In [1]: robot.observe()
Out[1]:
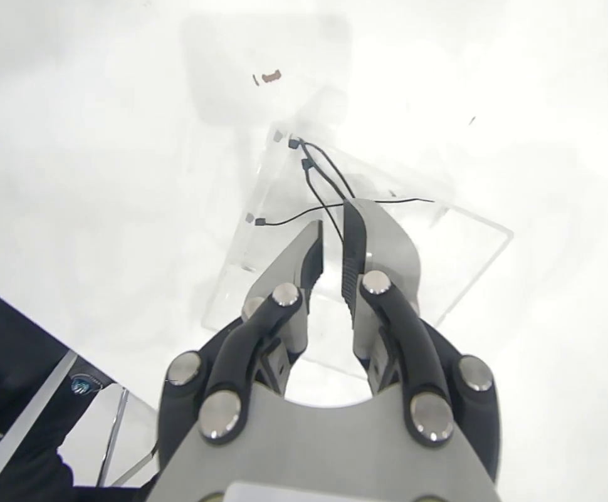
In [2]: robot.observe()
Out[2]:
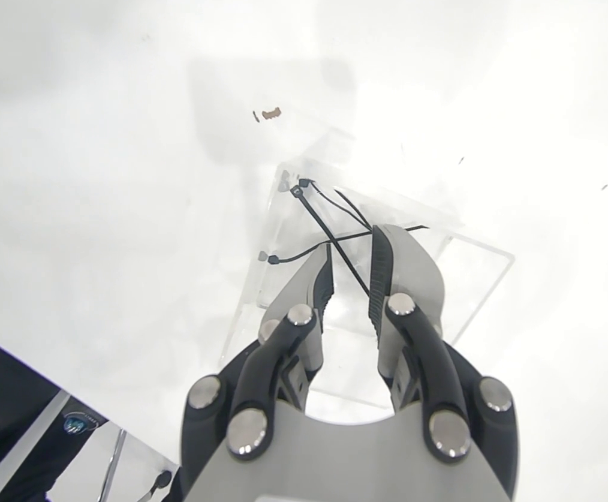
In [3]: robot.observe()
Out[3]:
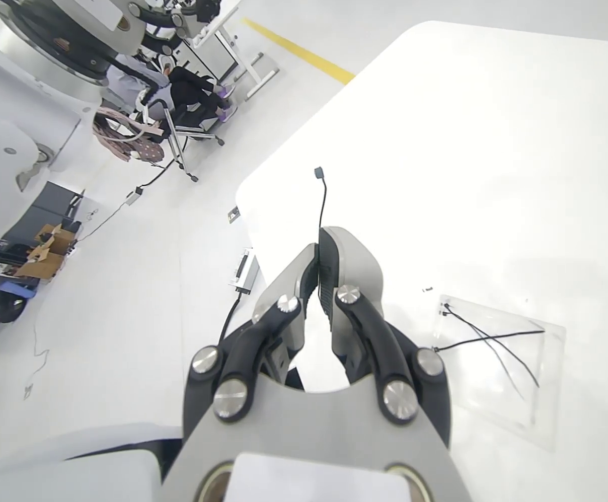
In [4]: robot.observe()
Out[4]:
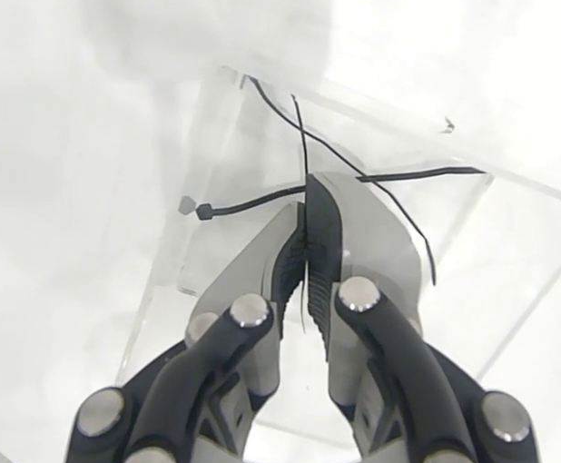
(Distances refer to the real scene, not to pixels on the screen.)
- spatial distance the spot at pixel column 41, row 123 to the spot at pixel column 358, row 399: 12 cm
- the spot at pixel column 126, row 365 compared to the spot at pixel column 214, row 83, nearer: the spot at pixel column 214, row 83
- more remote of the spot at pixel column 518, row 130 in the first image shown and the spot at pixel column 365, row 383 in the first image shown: the spot at pixel column 365, row 383 in the first image shown
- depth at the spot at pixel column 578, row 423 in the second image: 18 cm
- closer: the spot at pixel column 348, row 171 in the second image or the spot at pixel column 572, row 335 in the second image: the spot at pixel column 348, row 171 in the second image
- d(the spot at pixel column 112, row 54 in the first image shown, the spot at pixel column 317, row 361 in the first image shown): 20 cm
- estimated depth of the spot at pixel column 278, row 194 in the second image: 14 cm
